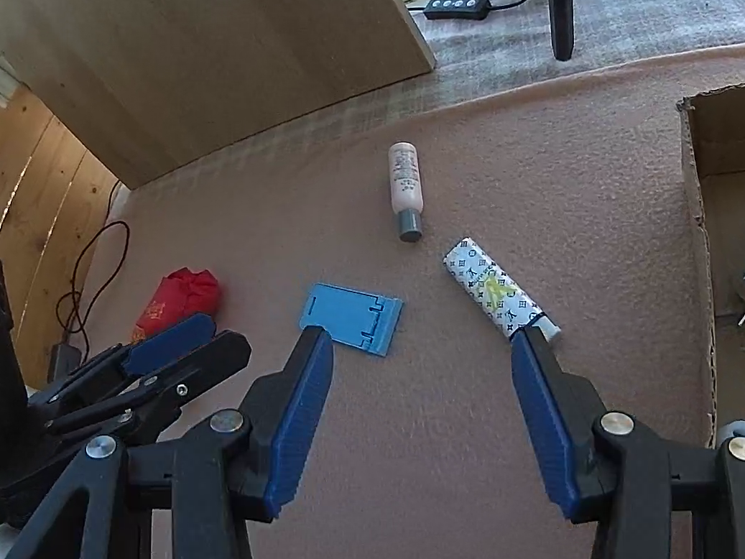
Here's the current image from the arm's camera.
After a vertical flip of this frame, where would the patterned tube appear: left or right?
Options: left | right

right

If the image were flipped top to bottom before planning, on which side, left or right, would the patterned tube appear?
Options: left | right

right

